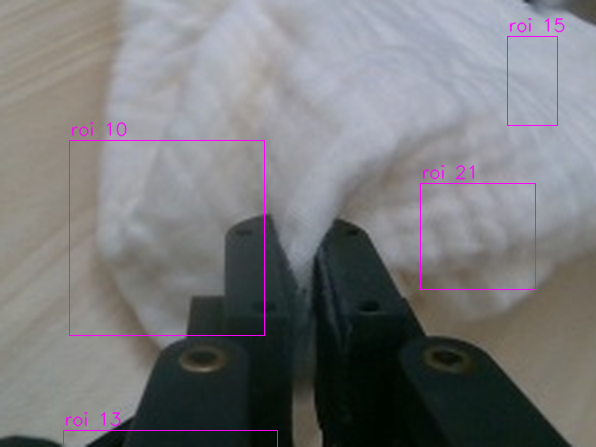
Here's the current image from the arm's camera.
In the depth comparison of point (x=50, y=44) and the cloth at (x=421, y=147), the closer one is the cloth at (x=421, y=147).
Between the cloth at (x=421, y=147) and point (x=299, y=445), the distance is 64 mm.
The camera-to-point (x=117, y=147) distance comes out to 146 mm.
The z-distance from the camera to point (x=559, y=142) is 132 mm.
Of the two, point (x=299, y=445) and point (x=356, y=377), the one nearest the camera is point (x=356, y=377).
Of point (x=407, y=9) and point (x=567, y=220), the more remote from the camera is point (x=407, y=9).
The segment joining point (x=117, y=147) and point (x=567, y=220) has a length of 104 mm.
